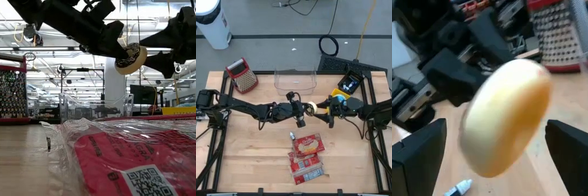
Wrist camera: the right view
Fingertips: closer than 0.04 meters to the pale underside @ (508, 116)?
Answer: Yes.
